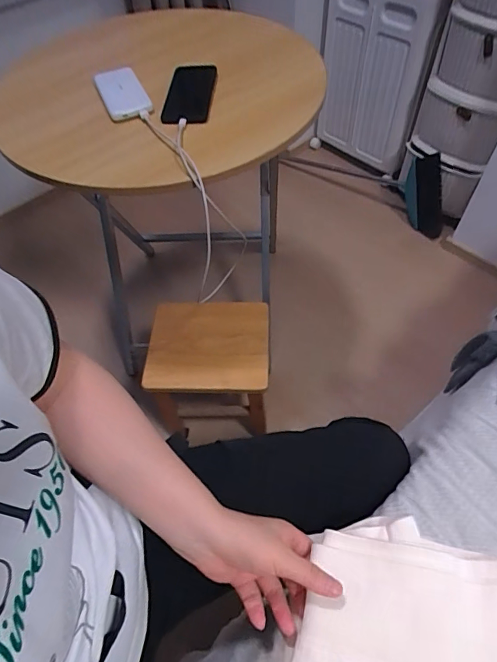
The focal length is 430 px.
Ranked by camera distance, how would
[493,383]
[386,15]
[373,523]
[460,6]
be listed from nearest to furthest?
1. [373,523]
2. [493,383]
3. [460,6]
4. [386,15]

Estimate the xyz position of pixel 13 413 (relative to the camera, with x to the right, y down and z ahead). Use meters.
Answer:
(-0.133, 0.047, 0.242)

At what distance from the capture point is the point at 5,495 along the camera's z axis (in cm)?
23.6

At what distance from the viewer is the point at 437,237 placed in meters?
1.485

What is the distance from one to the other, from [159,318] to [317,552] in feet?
2.165

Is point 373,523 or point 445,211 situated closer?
point 373,523

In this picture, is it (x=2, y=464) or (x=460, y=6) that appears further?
(x=460, y=6)

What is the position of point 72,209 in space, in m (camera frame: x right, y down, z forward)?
(-0.552, -0.382, 1.341)

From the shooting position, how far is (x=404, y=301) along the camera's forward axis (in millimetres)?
1342

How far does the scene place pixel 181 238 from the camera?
1.487 meters

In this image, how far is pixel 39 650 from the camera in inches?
9.40

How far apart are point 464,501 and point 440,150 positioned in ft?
4.044

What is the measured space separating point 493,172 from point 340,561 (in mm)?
1334

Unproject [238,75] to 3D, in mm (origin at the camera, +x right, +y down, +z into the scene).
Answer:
(-17, -455, 760)

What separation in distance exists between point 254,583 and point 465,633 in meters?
0.195

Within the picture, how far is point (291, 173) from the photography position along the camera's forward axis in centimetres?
187.0

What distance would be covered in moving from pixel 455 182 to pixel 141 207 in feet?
3.324

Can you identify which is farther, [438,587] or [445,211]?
[445,211]

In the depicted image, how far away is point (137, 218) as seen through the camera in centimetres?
129.3

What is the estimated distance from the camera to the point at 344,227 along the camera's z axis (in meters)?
1.689

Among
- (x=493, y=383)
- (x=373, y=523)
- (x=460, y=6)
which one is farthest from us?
(x=460, y=6)

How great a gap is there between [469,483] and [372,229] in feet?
4.141

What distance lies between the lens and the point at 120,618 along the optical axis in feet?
1.215
